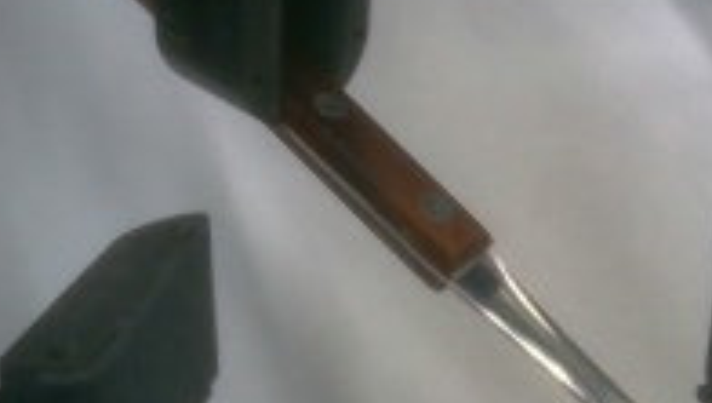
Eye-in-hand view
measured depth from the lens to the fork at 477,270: 136mm
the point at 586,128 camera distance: 226mm
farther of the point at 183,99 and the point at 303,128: the point at 183,99
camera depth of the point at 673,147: 231mm
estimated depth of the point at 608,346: 190mm
